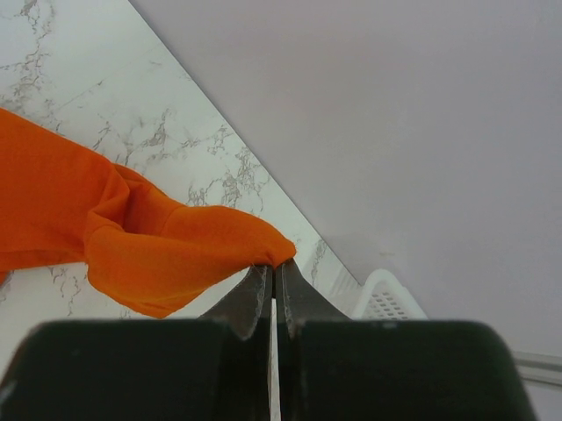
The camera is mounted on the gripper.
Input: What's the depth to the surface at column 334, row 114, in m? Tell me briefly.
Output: Somewhere near 0.339 m.
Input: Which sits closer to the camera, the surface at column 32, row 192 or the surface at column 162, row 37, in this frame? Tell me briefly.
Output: Pretty sure it's the surface at column 32, row 192.
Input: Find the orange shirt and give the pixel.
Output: column 176, row 246
